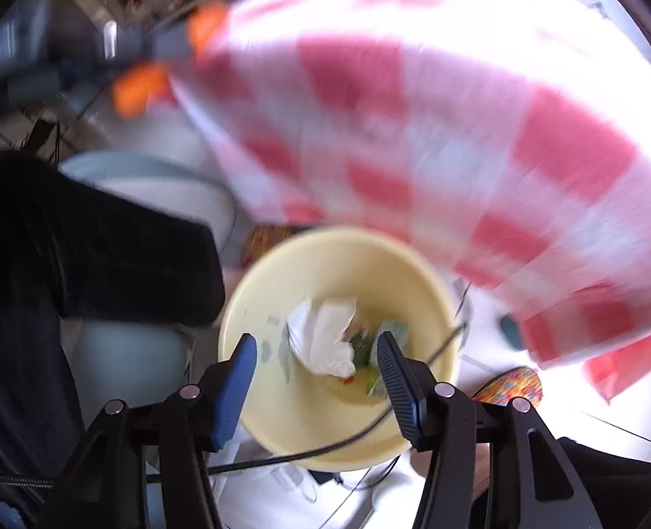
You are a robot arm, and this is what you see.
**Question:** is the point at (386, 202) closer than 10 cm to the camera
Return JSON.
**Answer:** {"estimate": false}

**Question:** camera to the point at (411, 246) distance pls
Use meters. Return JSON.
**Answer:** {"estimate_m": 0.279}

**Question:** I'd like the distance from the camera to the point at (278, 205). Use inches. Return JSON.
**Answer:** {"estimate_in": 13.2}

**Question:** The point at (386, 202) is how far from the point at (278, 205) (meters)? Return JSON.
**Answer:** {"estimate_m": 0.161}

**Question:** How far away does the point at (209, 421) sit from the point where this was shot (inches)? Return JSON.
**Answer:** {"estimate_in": 2.5}

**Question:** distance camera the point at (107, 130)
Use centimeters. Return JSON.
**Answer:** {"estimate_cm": 140.2}

